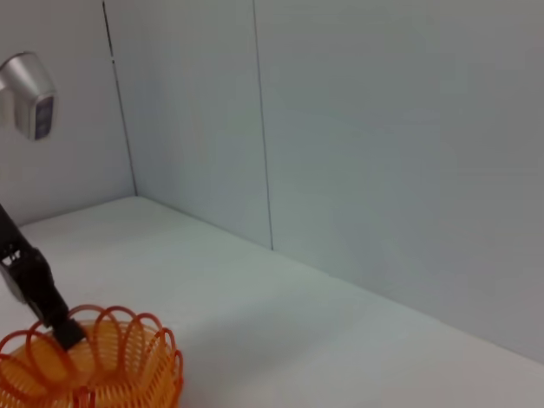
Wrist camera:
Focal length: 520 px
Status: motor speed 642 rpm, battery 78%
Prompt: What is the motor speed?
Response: 642 rpm

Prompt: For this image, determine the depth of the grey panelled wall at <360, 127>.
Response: around 0.512 meters

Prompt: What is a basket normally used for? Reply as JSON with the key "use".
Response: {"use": "holding or carrying items"}

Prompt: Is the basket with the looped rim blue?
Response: No, the basket with the looped rim is orange.

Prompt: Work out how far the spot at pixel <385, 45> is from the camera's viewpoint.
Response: around 0.466 meters

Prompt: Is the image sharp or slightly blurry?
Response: Slightly blurry

